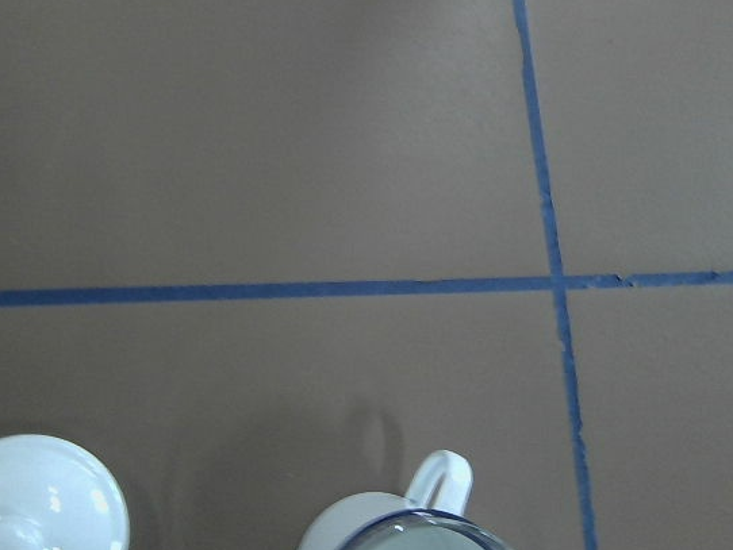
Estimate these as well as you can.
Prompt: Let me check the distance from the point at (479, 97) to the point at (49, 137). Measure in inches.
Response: 11.6 inches

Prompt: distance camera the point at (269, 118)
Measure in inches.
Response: 16.7 inches

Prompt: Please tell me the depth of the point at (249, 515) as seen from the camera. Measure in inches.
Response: 14.9 inches

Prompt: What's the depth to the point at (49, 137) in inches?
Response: 15.3 inches

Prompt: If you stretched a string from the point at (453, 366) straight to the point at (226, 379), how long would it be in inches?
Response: 5.8 inches

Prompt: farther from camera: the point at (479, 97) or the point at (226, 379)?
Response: the point at (479, 97)

